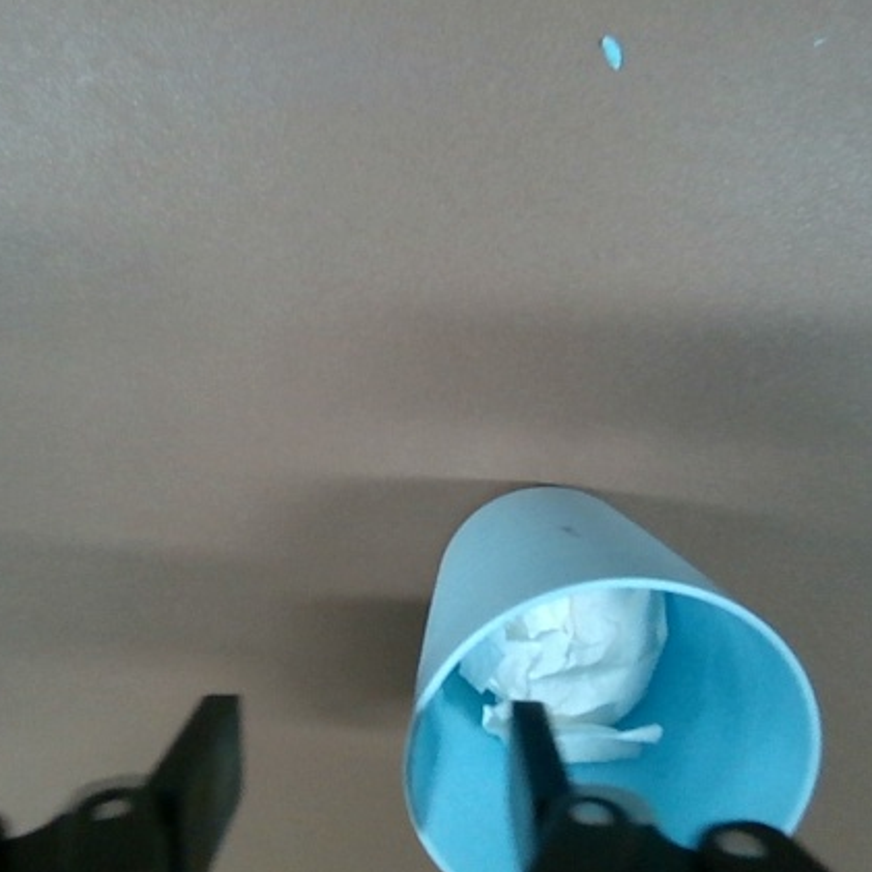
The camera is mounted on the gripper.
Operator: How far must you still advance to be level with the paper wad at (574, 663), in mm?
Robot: 29 millimeters forward.
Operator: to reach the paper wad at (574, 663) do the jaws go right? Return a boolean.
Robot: True
